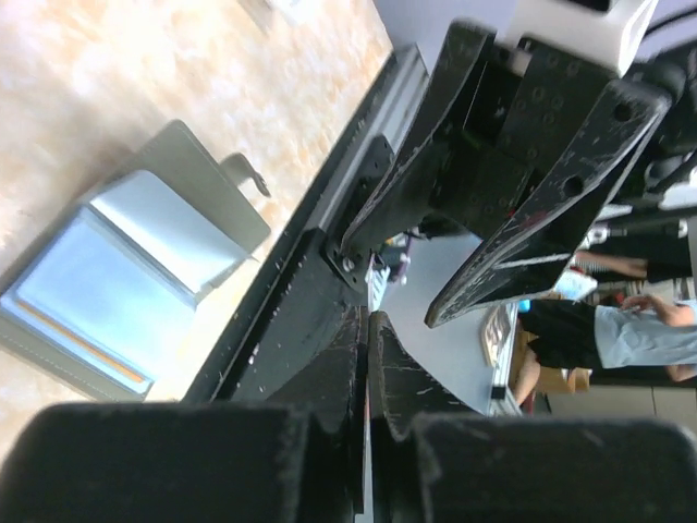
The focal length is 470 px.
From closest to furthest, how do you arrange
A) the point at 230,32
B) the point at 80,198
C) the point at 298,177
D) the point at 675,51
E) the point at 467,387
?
the point at 675,51, the point at 80,198, the point at 230,32, the point at 298,177, the point at 467,387

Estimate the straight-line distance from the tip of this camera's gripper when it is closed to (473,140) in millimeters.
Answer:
131

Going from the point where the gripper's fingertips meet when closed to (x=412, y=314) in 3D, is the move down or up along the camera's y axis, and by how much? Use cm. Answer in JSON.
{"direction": "down", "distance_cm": 4.9}

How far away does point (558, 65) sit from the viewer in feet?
0.660

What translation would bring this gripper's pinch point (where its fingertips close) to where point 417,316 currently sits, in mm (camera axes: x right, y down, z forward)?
(86, 53, 467)

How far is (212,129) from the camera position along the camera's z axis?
0.366m

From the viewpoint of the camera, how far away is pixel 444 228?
45.4 centimetres

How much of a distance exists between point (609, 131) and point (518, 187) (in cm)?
5.2

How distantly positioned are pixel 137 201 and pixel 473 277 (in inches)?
7.81

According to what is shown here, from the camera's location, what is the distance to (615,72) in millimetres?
195

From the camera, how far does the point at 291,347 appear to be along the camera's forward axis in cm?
41.1

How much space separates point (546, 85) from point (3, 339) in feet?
0.947

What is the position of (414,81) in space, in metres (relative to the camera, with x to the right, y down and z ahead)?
(0.097, -0.263, 0.683)

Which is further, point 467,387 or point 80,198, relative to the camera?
point 467,387

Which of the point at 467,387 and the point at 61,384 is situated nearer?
the point at 61,384

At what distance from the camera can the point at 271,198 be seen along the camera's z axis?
0.413m

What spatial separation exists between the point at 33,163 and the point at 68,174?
0.018 meters

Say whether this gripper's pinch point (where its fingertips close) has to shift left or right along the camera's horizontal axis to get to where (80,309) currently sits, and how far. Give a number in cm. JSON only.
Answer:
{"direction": "left", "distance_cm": 15.1}

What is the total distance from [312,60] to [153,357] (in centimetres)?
33.4

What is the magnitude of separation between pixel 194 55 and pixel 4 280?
0.684 ft

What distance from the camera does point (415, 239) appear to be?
63.3 cm

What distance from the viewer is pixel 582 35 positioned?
198mm

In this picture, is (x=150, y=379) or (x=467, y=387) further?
(x=467, y=387)

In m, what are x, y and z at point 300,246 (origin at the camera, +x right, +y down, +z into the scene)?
(-0.045, -0.014, 0.443)

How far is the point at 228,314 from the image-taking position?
36.2cm

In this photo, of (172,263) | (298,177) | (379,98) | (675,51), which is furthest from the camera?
(379,98)

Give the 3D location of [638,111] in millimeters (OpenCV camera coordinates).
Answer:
(112, -58, 176)
